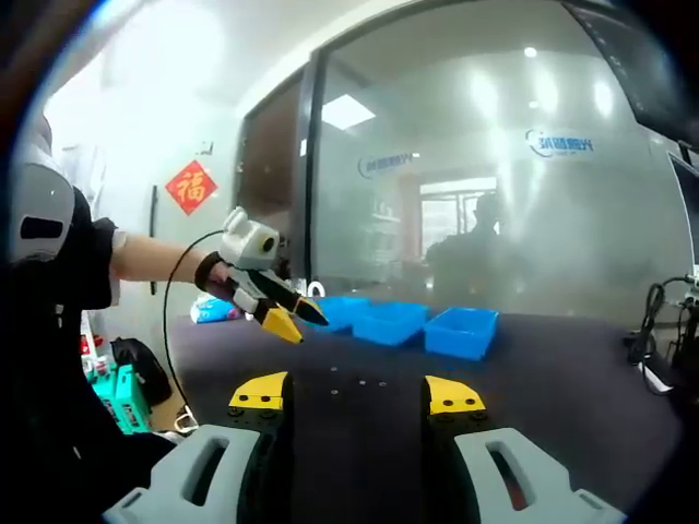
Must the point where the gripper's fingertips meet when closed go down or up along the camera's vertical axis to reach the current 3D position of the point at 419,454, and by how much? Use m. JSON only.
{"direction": "down", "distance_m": 0.110}

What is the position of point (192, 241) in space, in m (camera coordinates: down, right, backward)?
(-0.209, -1.262, -1.389)

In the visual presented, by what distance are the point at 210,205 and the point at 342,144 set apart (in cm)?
121.3

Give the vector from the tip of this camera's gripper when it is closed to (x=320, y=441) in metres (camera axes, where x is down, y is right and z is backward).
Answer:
(0.110, -0.051, -0.048)

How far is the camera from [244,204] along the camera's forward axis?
1.61 m

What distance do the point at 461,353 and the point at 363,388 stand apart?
179mm

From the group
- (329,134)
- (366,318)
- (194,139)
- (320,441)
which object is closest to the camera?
(320,441)

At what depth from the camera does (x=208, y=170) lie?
1.40 meters

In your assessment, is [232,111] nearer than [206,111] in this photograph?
No

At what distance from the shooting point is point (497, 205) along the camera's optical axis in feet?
1.92

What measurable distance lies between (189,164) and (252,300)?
1800mm

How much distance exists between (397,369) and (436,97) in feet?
2.85

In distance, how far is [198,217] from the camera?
1.40m

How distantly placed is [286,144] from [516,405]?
5.138 feet

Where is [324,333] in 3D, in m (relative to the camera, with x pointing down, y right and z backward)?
(0.145, -0.084, -0.510)

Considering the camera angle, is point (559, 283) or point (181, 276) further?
point (559, 283)

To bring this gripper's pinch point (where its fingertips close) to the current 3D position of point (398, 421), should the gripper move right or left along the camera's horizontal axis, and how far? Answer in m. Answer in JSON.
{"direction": "right", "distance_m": 0.027}

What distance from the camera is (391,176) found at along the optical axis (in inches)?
31.10

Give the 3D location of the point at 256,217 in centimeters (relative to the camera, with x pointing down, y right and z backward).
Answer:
(-37.4, -75.9, -151.7)

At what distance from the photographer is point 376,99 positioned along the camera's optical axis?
2.591 ft

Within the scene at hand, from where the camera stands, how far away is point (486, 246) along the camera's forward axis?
617 millimetres

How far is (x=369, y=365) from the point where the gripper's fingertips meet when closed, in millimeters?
244

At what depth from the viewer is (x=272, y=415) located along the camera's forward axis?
0.211ft

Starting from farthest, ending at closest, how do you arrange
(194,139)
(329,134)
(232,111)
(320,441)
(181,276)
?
(232,111) → (194,139) → (329,134) → (181,276) → (320,441)

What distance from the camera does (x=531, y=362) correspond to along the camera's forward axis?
0.928 ft

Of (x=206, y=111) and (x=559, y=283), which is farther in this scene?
(x=206, y=111)

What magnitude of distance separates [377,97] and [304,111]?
0.45 m
